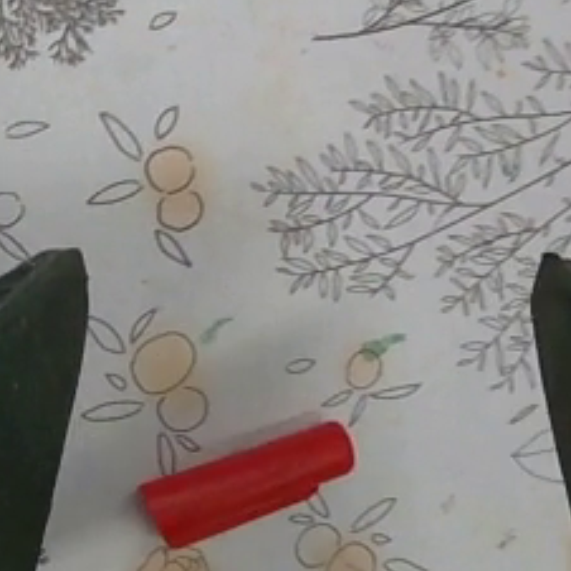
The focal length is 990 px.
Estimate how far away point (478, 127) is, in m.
0.219
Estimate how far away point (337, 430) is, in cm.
19.8
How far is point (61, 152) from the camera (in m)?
0.181
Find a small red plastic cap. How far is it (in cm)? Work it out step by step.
Pixel: (243, 483)
Edges: (151, 520), (353, 448)
Size in the image = √((353 − 151)² + (520 − 448)²) = 214 px
True size ≈ 4.2 cm
Depth = focal length × true size / size in the image = 990 × 4.2 / 214 = 19.4 cm
